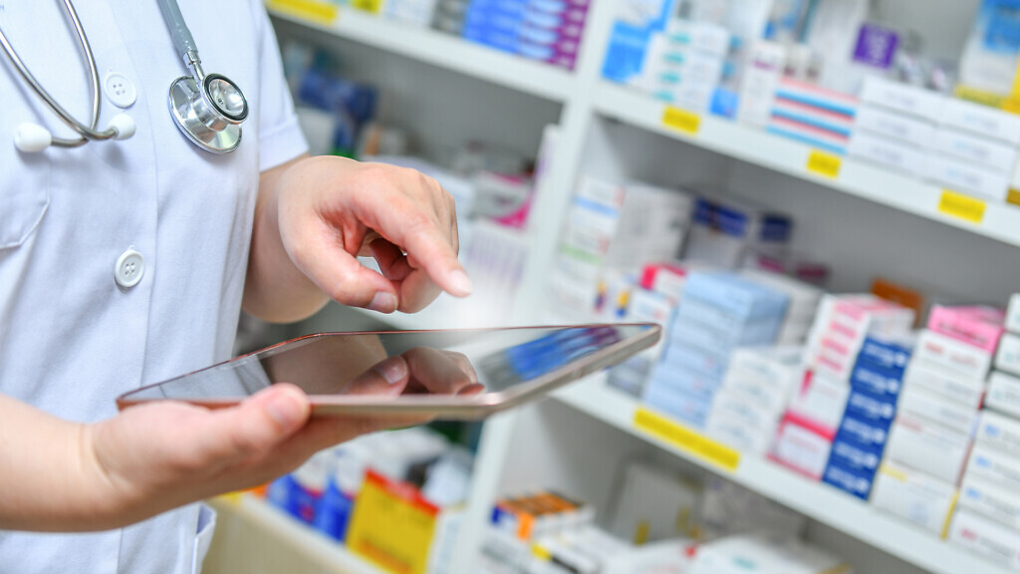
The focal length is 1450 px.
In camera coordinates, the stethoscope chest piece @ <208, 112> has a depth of 69.7 cm.
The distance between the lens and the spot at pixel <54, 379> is 67.4 cm.
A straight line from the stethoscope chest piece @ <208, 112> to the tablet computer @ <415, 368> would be 17.6 cm long.
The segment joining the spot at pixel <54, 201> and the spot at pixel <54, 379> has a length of 8.6 cm.
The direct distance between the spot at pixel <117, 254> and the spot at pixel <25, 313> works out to 5.1 cm.
